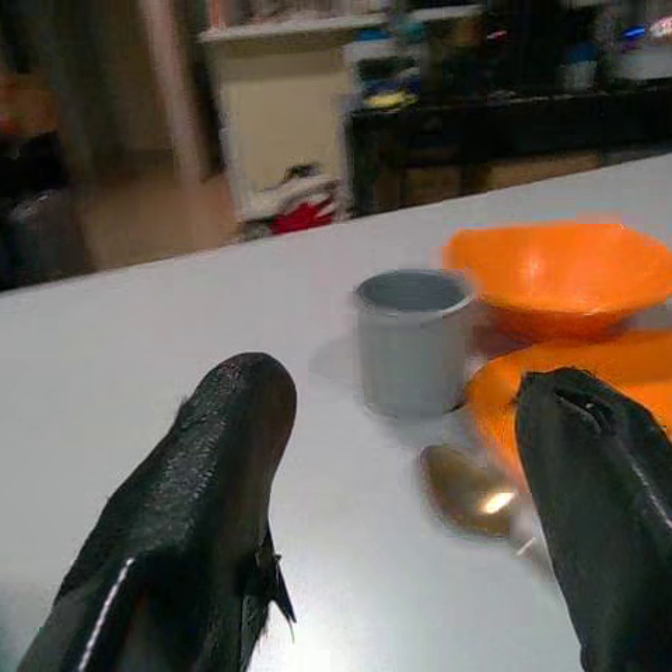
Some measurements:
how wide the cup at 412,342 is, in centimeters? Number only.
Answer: 8
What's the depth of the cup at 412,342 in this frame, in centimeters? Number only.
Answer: 36
